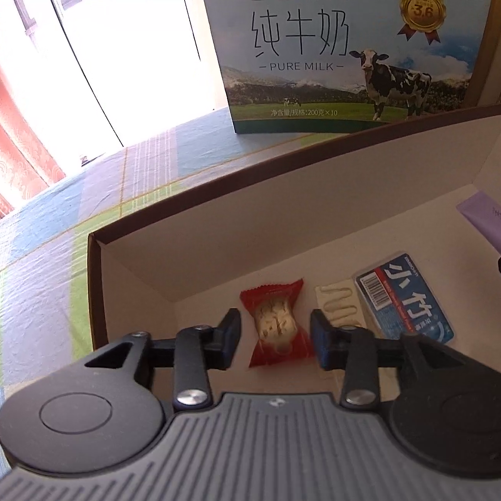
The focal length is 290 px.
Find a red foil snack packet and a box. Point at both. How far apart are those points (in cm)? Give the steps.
Red foil snack packet: pixel (283, 341), depth ≈ 19.1 cm
Box: pixel (320, 212), depth ≈ 20.0 cm
Offset across the image ≈ 9.3 cm
Depth offset = 20.0 − 19.1 = 0.9 cm
Total distance = √(offset across the image² + depth offset²) = √(9.3² + 0.9²) = 9.3 cm
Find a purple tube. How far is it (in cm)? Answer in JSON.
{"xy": [489, 218], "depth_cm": 16.1}
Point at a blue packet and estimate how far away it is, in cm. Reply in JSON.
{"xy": [401, 301], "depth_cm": 18.7}
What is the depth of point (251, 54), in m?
0.24
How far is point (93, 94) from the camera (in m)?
1.02
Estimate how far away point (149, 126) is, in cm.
134.2
